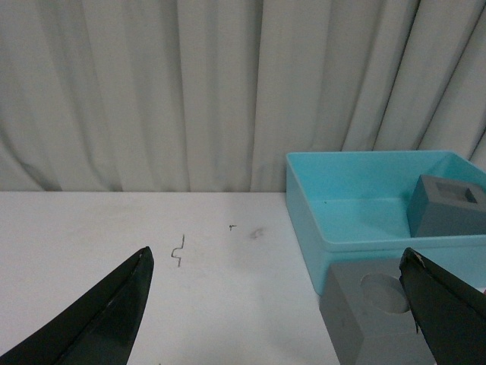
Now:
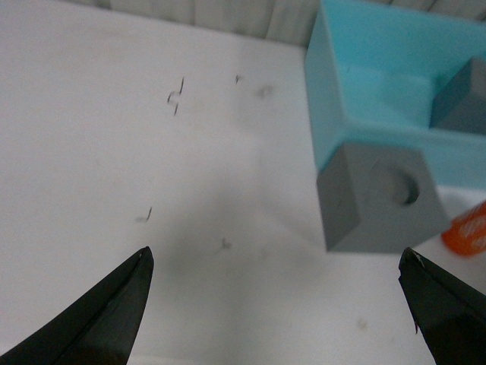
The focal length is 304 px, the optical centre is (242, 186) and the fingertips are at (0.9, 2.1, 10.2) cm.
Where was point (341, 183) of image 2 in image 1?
[339, 304]
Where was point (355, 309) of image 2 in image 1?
out of view
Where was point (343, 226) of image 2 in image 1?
[352, 348]
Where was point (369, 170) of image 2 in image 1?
[360, 285]
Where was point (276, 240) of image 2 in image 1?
out of view
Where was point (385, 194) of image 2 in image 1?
[381, 305]
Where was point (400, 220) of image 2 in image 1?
[403, 329]
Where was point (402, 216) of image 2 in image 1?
[404, 325]
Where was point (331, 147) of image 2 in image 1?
[322, 272]
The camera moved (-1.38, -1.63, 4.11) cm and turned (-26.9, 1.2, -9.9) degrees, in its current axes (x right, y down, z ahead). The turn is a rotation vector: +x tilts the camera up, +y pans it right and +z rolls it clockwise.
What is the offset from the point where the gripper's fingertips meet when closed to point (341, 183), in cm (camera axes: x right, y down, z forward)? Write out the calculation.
Same point in image 1: (339, 304)
Lens distortion: small
With the camera's turn undone = (339, 304) rotated by (26.9, -1.2, 9.9) degrees = (317, 169)
Disparity in x = 317 - 341 = -24 px
Pixels from centre = 317 - 242 = 75 px
Depth = (focal length · move right - pixels from centre · move ahead) / disparity = (304 · (-1.38) - 75 · 4.11) / (-24) = (-419.52 - 308.25) / (-24) = -727.77 / (-24) = 30.3 cm
Right of the camera = (x - centre x) · depth / focal length = (341 - 242) · 30.3 / 304 = 9.9 cm
Down from the camera = (y - centre y) · depth / focal length = (183 - 186) · 30.3 / 304 = -0.3 cm
From the fingertips = (right, down, depth) - fingertips = (9.9, -0.3, 30.3) - (0.9, 2.1, 10.2) = (9.0, -2.4, 20.1) cm
Is that point where the fingertips would close? no
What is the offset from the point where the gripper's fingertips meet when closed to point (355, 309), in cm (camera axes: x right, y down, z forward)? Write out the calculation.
Same point in image 1: out of view, so can't triangulate
Estimated depth ≈ 30.5 cm
Right of the camera ≈ 11.5 cm
Down from the camera ≈ 12.4 cm
From the fingertips = (right, down, depth) - fingertips = (11.5, 12.4, 30.5) - (0.9, 2.1, 10.2) = (10.6, 10.3, 20.3) cm
Is that point where the fingertips would close? no
